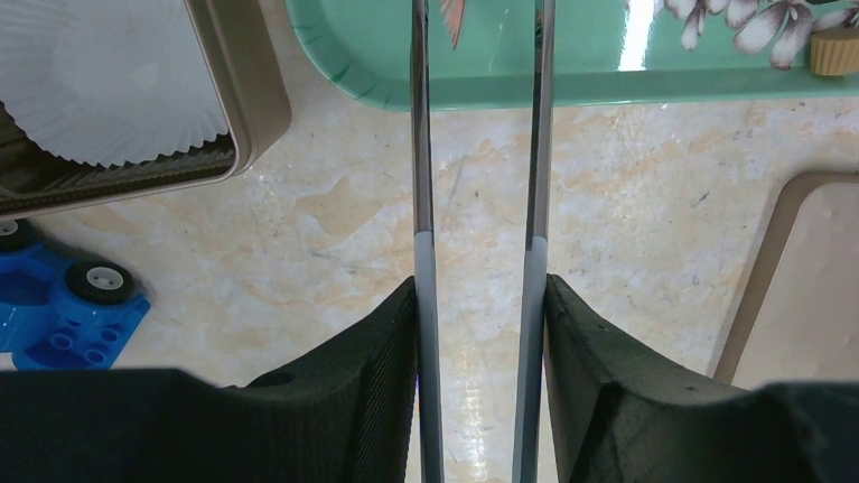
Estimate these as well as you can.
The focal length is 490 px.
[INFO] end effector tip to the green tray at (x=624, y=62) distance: 0.134 meters.
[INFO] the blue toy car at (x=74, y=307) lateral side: Left.
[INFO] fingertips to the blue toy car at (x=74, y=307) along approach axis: 0.029 meters.
